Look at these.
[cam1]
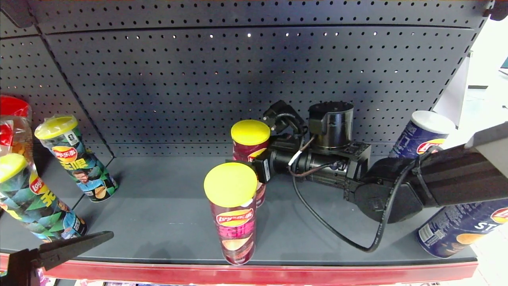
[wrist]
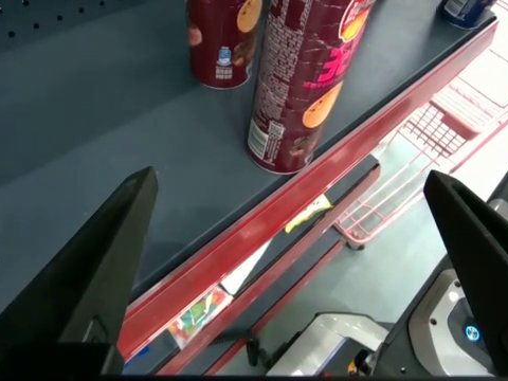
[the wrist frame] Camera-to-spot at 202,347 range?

0.650 meters

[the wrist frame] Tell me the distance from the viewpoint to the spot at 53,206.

0.284 meters

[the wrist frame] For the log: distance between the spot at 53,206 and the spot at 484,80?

1.181 meters

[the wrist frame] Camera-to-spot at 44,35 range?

0.380 meters

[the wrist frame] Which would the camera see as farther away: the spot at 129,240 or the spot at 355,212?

The spot at 355,212

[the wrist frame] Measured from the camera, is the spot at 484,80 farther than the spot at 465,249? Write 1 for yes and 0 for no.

1

